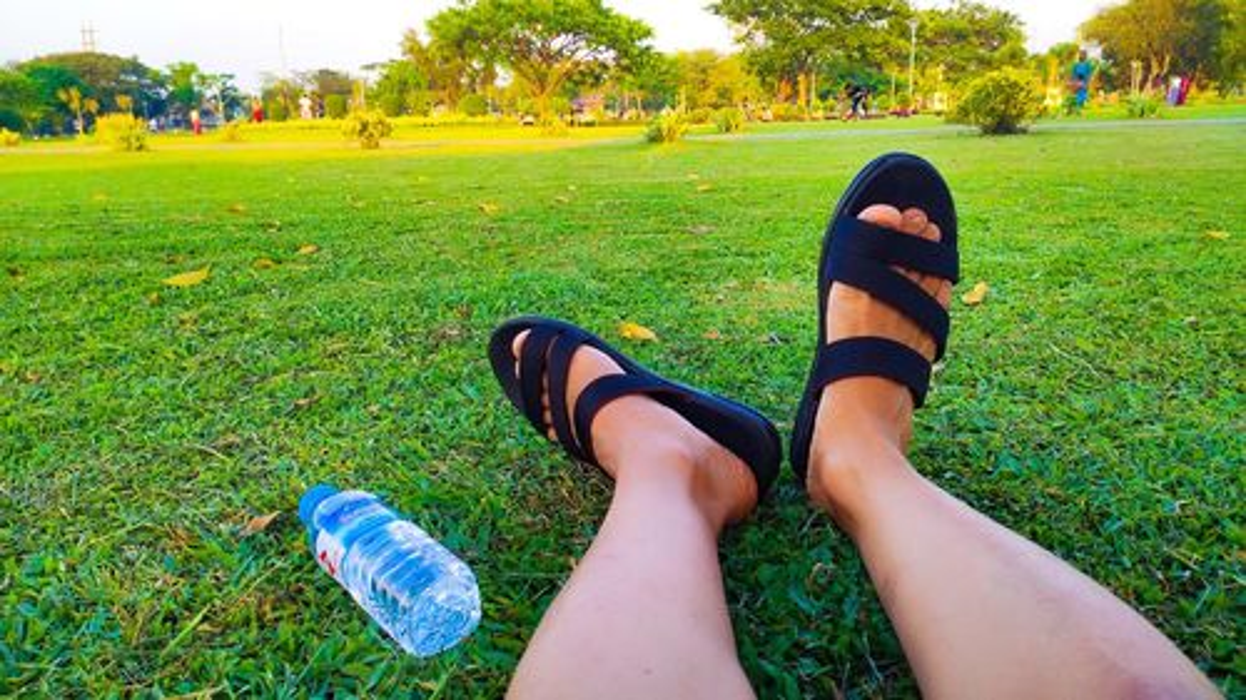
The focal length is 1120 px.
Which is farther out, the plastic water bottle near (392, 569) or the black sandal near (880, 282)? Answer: the black sandal
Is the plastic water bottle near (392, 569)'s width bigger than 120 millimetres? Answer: no
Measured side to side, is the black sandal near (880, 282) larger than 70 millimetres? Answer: yes
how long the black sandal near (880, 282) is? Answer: 283 millimetres
